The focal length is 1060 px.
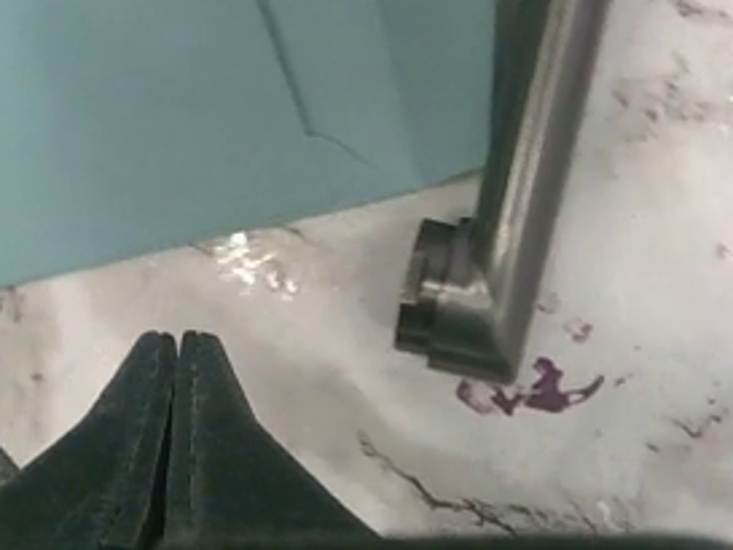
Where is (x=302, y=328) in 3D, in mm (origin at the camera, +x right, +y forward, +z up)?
(-13, 205, -10)

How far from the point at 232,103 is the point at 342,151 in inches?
0.93

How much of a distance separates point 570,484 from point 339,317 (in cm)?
5.2

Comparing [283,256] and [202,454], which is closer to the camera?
[202,454]

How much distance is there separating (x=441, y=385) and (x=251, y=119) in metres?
0.06

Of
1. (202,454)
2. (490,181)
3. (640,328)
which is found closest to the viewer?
(202,454)

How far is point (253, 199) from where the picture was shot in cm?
20.4

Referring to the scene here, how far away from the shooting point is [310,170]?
201 millimetres

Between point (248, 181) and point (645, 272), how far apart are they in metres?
0.07

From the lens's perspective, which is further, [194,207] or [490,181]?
[194,207]

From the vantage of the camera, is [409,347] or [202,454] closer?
[202,454]

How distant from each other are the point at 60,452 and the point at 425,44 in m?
0.12

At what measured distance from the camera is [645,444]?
19.6 centimetres

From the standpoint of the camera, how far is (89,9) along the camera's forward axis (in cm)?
20.5

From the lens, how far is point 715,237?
0.19 meters

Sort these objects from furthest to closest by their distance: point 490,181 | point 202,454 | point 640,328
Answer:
point 640,328
point 490,181
point 202,454

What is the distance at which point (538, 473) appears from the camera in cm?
20.0

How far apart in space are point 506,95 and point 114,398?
0.09 m

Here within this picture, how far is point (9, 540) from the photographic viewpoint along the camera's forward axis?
77 millimetres

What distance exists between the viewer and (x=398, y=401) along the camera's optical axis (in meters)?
0.20

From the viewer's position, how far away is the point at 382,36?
196mm

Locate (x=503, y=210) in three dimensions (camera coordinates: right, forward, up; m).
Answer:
(0.021, 0.171, 0.010)

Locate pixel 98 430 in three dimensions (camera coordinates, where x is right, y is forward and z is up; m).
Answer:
(-0.027, 0.105, -0.016)
